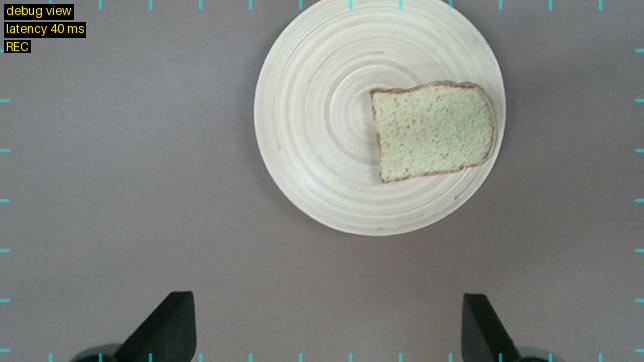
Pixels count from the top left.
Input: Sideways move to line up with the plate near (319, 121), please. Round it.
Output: 4 cm left
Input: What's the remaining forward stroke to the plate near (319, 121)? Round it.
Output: 42 cm
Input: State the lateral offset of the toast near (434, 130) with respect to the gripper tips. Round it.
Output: 10 cm right
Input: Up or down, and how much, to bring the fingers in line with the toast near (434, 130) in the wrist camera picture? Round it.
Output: 5 cm up
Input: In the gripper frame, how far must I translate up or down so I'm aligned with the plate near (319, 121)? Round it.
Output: 6 cm up
